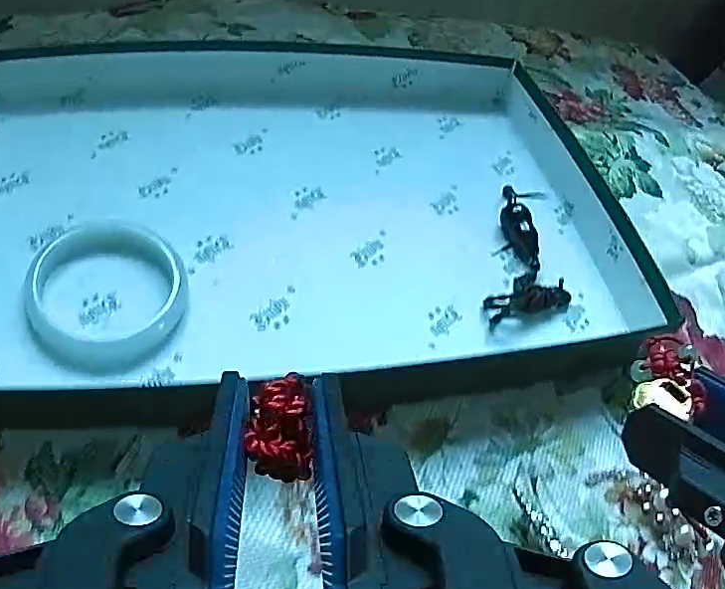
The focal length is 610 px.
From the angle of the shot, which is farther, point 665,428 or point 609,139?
point 609,139

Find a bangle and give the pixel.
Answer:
[105, 293]

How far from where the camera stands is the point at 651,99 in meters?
0.521

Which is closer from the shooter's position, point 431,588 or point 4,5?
point 431,588

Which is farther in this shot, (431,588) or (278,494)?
(278,494)

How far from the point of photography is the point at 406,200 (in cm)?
32.0

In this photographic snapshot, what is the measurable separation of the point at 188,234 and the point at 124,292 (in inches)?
1.72

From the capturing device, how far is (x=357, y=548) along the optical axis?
79 millimetres

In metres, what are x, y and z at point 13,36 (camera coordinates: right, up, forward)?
(-0.255, 0.190, 0.372)

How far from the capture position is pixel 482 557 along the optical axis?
75 mm

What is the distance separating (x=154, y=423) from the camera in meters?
0.215

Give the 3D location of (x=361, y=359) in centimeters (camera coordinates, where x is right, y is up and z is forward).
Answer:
(0.0, -2.7, 25.5)

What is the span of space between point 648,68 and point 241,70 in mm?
457

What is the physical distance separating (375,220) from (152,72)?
15.2 centimetres

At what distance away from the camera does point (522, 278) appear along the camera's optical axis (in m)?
0.294

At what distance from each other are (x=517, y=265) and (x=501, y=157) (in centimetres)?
8.7

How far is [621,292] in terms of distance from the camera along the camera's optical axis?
305mm

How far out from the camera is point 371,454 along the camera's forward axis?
100 mm
